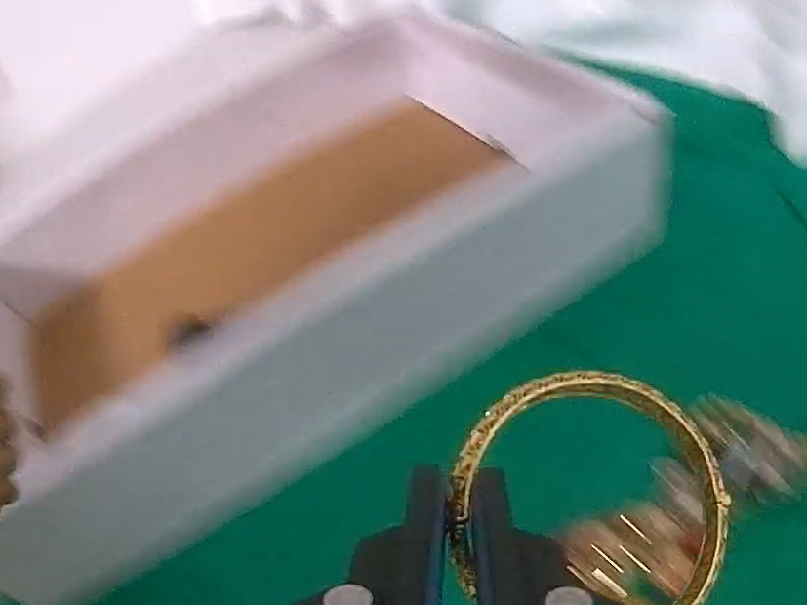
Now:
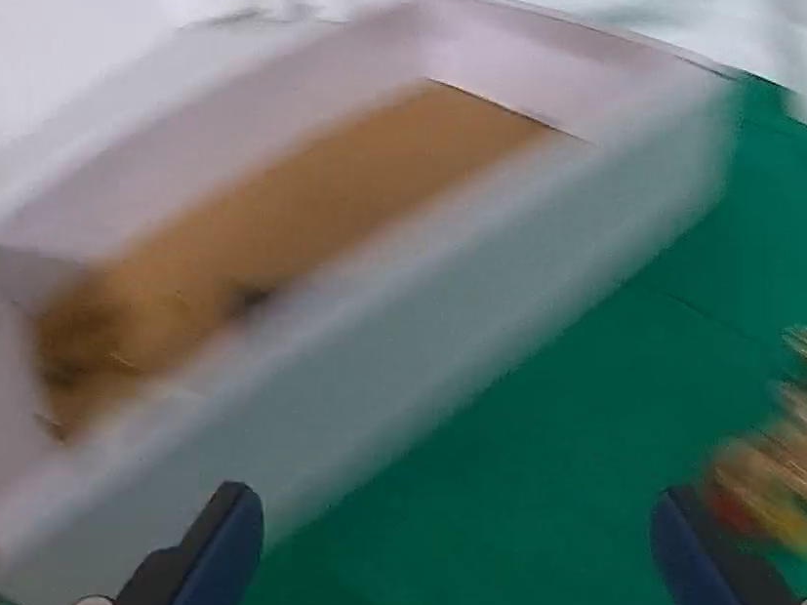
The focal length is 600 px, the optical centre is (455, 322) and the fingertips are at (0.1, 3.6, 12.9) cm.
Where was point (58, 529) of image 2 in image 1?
[11, 519]
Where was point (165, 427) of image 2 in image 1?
[104, 441]
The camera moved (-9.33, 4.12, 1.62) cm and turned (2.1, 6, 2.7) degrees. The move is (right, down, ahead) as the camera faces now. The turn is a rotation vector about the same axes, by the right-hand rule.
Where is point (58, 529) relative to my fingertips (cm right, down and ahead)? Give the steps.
In image 1: (11, 519)
Lens distortion: too large to triangulate
Depth by eye ≈ 18.1 cm
Right of the camera ≈ -15.1 cm
Down from the camera ≈ 7.8 cm
Offset = (right, down, depth) - fingertips = (-15.1, 7.8, 18.1) - (0.1, 3.6, 12.9) = (-15.2, 4.2, 5.2) cm
Between the fingers? no
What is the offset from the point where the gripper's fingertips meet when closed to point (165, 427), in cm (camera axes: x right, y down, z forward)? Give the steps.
In image 1: (104, 441)
Lens distortion: too large to triangulate
Depth by eye ≈ 19.9 cm
Right of the camera ≈ -10.6 cm
Down from the camera ≈ 3.9 cm
Offset = (right, down, depth) - fingertips = (-10.6, 3.9, 19.9) - (0.1, 3.6, 12.9) = (-10.7, 0.3, 7.0) cm
Between the fingers? no
